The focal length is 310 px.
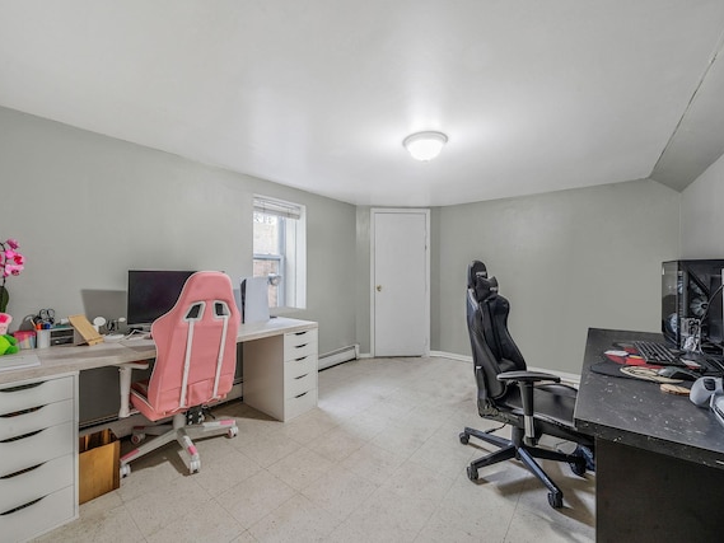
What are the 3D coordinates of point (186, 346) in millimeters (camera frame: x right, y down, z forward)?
(-1021, 436, 1780)

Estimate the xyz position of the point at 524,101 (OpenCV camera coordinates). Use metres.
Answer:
(0.91, -0.96, 1.73)

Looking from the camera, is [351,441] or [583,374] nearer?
[583,374]

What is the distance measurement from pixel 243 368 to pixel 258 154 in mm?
1967

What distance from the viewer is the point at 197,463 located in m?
1.89

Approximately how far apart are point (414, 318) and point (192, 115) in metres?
3.58

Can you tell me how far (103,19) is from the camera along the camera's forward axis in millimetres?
1193

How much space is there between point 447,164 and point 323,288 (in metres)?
2.08

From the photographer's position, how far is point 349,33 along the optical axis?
126cm

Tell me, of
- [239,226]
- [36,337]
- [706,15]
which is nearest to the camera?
[706,15]

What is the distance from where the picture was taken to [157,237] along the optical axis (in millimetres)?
2467

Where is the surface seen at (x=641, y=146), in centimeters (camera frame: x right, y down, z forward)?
(211, -94, 233)

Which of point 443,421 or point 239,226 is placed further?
point 239,226

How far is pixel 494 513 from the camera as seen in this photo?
62.5 inches

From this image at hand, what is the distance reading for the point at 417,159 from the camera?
95.9 inches

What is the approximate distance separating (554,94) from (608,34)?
42 centimetres

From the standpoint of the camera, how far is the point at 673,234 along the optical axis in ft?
9.85

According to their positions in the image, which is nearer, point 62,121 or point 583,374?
point 583,374

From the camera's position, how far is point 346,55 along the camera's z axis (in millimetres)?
1375

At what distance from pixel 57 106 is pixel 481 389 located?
2.99m

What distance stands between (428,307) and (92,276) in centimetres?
374

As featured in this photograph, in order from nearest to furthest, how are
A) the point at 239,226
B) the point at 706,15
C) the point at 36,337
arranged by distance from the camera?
the point at 706,15
the point at 36,337
the point at 239,226

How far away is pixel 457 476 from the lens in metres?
1.87
